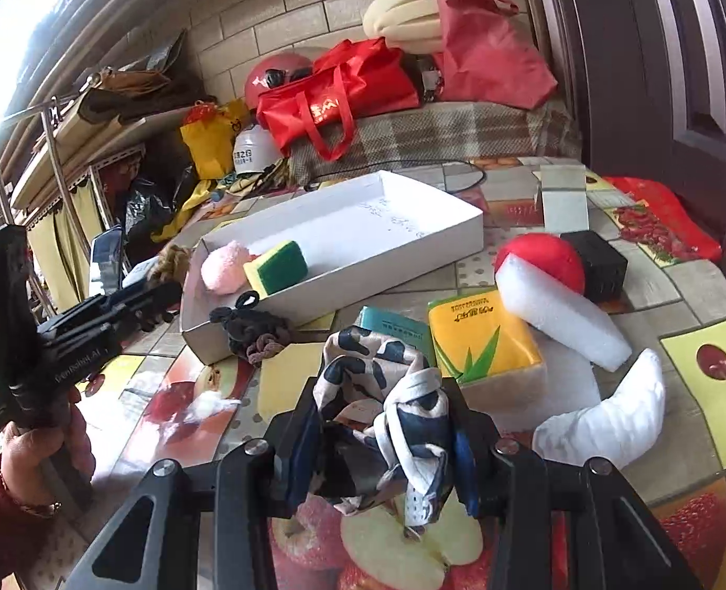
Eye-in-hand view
Of the two, the white foam block at (558, 309) and pixel (302, 77), the farther is pixel (302, 77).
Looking through the camera, the yellow tissue pack at (479, 340) is about 153 mm away.
The camera depth at the shallow white cardboard box at (385, 282) is 288 mm.
